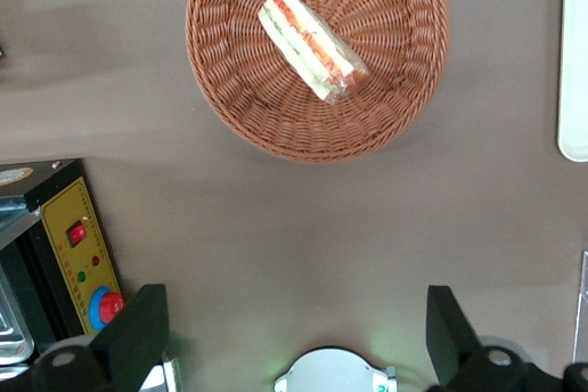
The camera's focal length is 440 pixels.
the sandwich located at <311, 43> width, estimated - 5.5 centimetres.
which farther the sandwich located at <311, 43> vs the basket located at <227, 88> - The basket.
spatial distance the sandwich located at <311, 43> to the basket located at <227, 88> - 14.0 centimetres.
